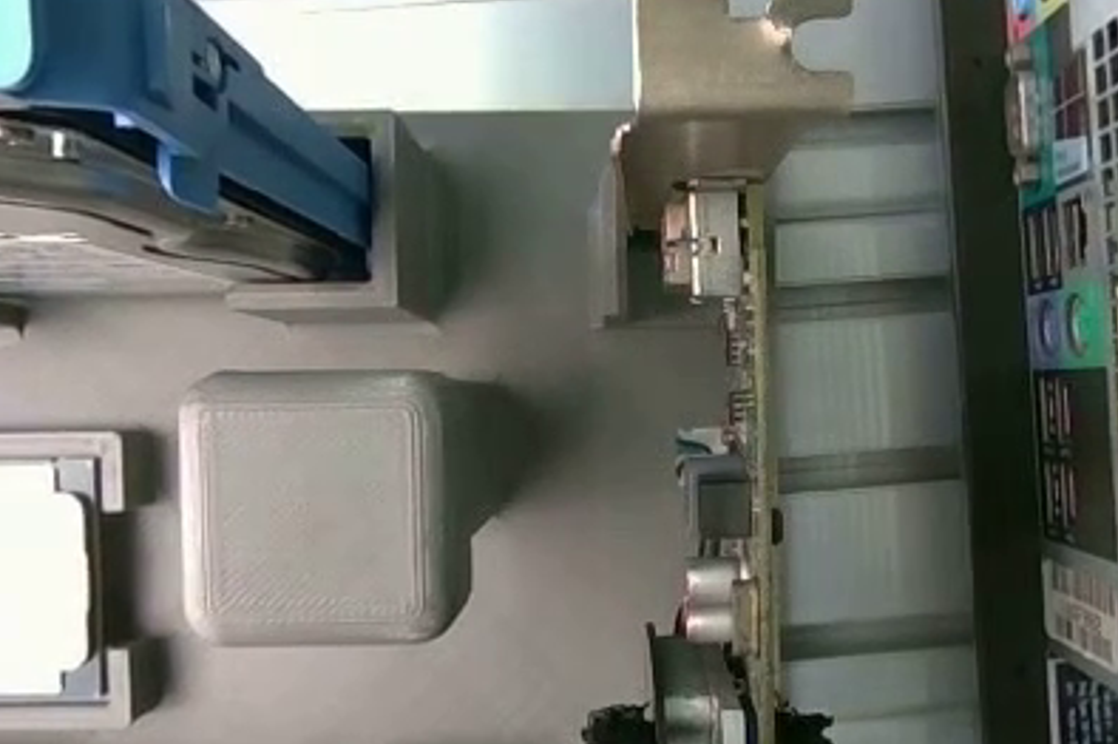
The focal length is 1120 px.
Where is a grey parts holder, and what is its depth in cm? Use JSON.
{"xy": [336, 489], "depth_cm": 11.5}
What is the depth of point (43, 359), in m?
0.252
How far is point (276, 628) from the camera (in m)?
0.116
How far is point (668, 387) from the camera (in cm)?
25.6
